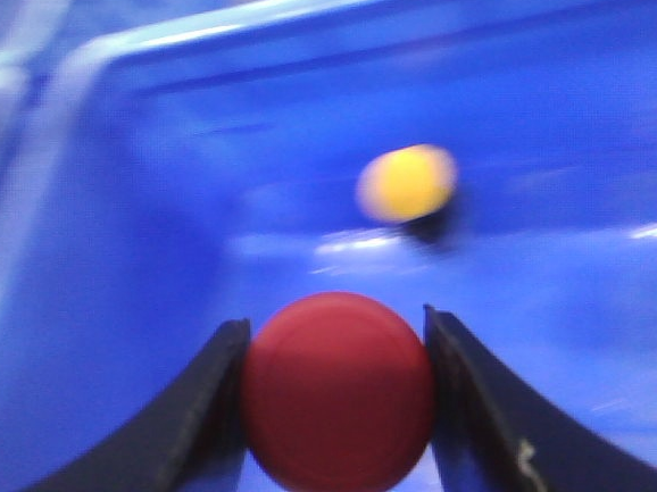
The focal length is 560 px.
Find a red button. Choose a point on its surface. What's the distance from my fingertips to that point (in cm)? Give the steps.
Where the fingertips would meet: pixel (341, 359), depth ~ 11.7 cm
Red button: pixel (339, 384), depth ~ 9.9 cm
Forward = object depth - fingertip depth = 9.9 - 11.7 = -1.8 cm
Right of the fingertips ~ -0.1 cm
Down from the fingertips ~ 0.0 cm
Total distance = sqrt(forward**2 + right**2 + down**2) = sqrt((-1.8)**2 + (-0.1)**2 + 0.0**2) = 1.8 cm
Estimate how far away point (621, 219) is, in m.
0.309
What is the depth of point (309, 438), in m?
0.094
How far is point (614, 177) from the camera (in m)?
0.318
